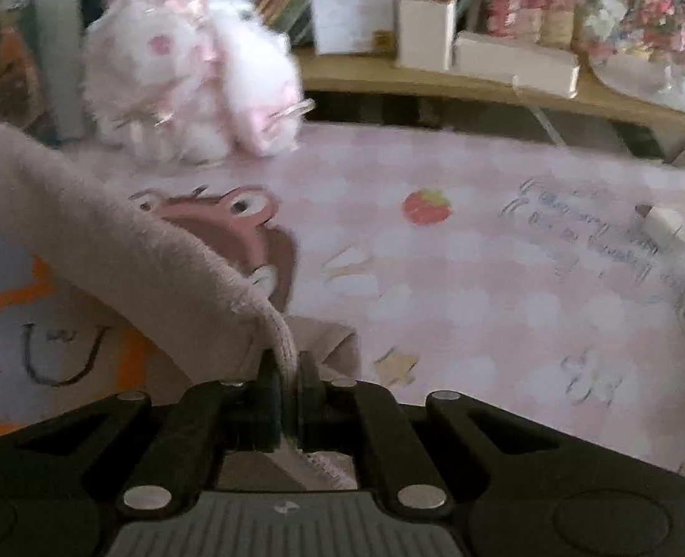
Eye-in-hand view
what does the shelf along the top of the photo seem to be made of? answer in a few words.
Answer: light wood
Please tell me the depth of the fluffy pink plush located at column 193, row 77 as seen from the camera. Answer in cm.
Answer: about 33.5 centimetres
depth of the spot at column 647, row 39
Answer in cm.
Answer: about 33.9 centimetres
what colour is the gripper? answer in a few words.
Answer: black and dark grey
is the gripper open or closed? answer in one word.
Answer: closed
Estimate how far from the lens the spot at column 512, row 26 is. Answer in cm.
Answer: about 38.6 centimetres
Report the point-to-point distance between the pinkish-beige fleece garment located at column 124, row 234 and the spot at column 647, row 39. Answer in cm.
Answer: about 47.4 centimetres
